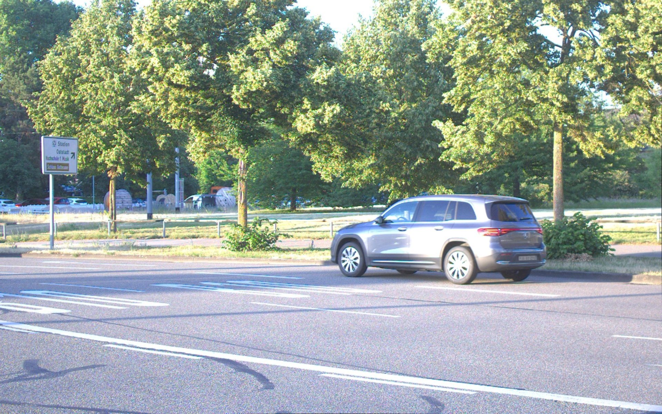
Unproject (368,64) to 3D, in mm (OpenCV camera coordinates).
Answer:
(1317, -4570, 39247)

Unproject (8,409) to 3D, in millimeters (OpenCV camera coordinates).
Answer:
(-2284, 1466, 8429)

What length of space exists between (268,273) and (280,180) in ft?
178

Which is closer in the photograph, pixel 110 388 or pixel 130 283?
pixel 110 388

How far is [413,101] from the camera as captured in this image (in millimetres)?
39779

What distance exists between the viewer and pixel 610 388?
31.6 feet

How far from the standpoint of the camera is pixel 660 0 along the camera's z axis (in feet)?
82.1

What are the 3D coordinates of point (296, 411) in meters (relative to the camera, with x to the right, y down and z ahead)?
(-0.23, 1.49, 8.53)

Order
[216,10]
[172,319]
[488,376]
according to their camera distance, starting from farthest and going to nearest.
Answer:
1. [216,10]
2. [172,319]
3. [488,376]

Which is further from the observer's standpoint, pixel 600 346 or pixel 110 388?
pixel 600 346

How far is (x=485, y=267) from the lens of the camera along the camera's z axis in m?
21.4

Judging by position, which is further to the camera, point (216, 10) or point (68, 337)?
point (216, 10)

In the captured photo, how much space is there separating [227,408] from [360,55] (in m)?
31.2

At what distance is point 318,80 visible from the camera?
3246 cm

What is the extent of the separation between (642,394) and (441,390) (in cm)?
161

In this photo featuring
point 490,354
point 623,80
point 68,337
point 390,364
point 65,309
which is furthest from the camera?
point 623,80

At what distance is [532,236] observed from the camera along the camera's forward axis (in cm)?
2099

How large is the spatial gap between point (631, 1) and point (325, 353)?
1618cm

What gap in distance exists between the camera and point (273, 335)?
1322 cm

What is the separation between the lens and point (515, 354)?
38.7ft

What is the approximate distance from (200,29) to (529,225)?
45.5 ft

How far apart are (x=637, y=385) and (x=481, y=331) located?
405 centimetres

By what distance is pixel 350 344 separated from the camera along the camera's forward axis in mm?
12475
